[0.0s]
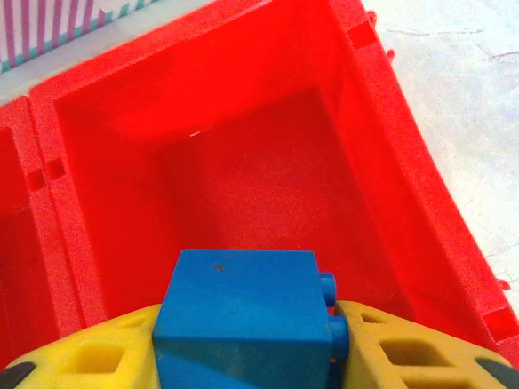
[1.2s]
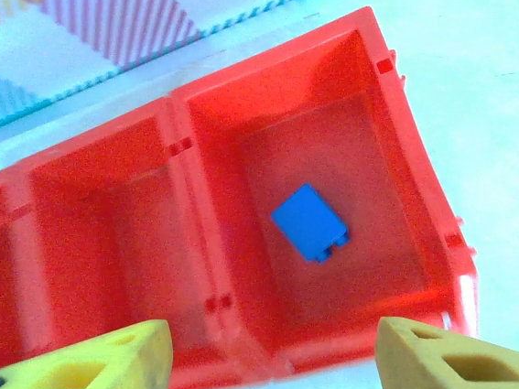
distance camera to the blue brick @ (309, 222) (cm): 22
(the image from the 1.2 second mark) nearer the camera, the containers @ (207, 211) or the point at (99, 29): containers @ (207, 211)
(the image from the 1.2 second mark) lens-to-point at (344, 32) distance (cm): 18
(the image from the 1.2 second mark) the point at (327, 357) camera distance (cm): 20
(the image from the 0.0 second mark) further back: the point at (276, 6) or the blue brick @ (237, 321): point at (276, 6)
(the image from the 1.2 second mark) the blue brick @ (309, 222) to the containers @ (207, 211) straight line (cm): 6
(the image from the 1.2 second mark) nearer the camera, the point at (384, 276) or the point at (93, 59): point at (384, 276)
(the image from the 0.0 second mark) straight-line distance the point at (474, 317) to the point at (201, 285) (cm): 7
